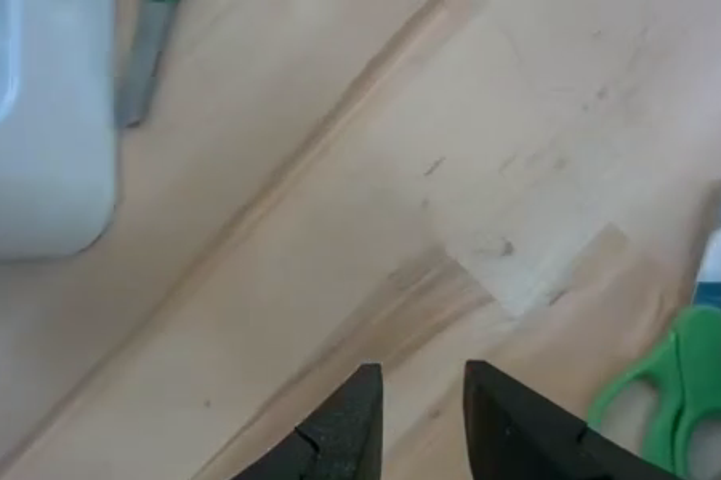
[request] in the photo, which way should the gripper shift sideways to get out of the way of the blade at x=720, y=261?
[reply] left
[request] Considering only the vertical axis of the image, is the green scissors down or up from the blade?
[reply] down
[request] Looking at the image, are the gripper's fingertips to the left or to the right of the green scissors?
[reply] left
